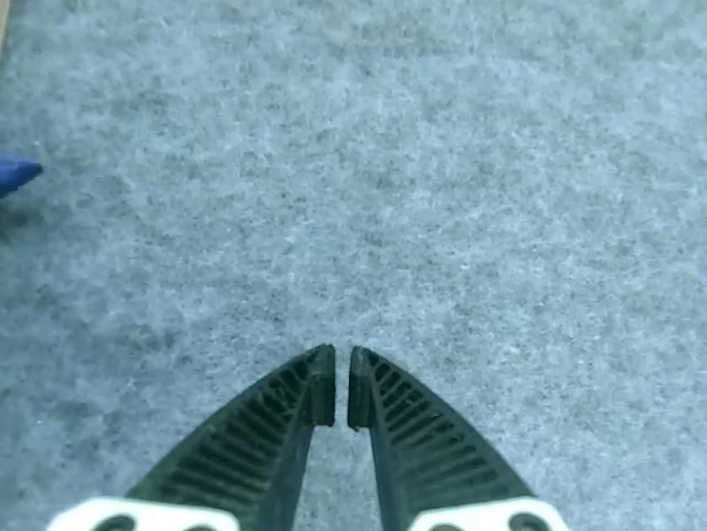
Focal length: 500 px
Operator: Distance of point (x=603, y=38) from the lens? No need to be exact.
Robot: ~0.16 m.
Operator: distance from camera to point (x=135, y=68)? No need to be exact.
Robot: ~0.14 m.
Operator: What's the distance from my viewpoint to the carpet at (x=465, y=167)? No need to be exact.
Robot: ~0.15 m.
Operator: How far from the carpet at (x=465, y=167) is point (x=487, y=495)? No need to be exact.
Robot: ~0.10 m.
